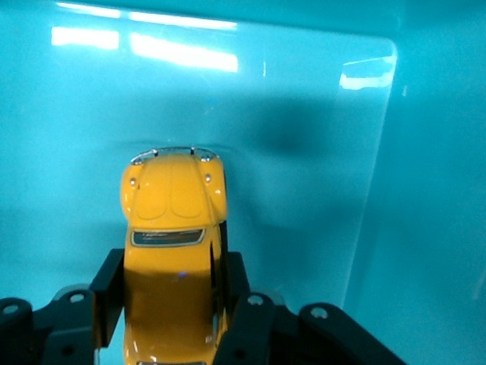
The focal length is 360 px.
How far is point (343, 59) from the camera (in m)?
0.188
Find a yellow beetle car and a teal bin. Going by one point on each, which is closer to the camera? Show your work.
Yellow beetle car: pixel (173, 187), depth ≈ 14.7 cm
Teal bin: pixel (315, 54), depth ≈ 18.8 cm
Depths: 14.7 < 18.8
Closer: yellow beetle car
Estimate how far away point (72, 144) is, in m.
0.205
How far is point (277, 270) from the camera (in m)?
0.210
